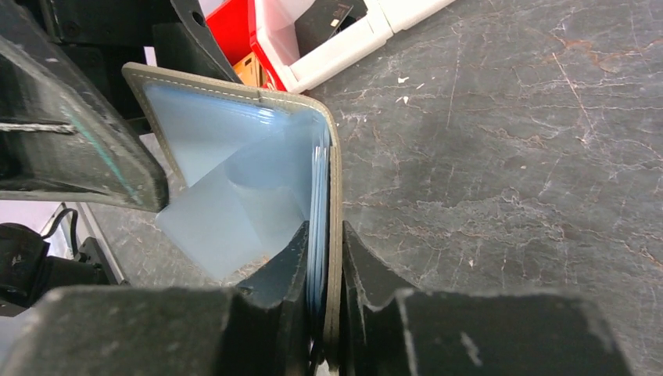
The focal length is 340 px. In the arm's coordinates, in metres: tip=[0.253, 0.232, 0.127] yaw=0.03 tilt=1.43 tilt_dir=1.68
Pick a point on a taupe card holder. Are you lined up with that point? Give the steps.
Taupe card holder: at (247, 137)
Spot straight below the gripper: (413, 285)
Offset right in the image ≈ -0.007 m
Offset up in the image ≈ 0.021 m
Image right, in the arm's axes = (cos(yaw), sin(yaw)) = (cos(0.03), sin(0.03)) = (1.000, 0.030)
Image up, in the arm's axes = (-sin(yaw), cos(yaw)) = (-0.030, 1.000)
Move = offset right * image right + offset up * image up = -0.007 * (1.000, 0.030) + 0.021 * (-0.030, 1.000) = (-0.008, 0.021) m
Goal = tip + move = (0.253, 0.232) + (-0.008, 0.021) = (0.245, 0.253) m
Distance to move = sqrt((-0.008)^2 + 0.021^2) = 0.022 m
Lined up (within 0.02 m)? 0.022 >= 0.02, so no
